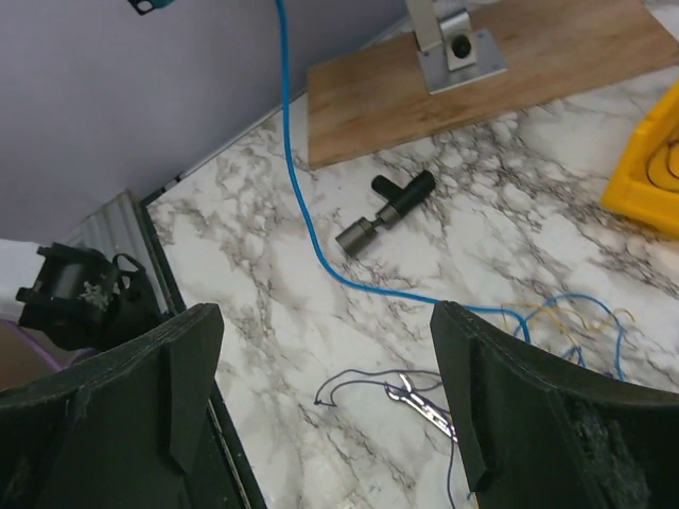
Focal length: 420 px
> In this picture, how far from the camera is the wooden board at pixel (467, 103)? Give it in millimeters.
510
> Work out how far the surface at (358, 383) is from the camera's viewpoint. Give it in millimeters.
384
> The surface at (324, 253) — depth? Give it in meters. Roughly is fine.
0.48
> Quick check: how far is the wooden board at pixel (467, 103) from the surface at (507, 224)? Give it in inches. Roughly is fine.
7
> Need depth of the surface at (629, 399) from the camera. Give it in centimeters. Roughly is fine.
6
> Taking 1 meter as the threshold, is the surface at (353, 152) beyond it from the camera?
No
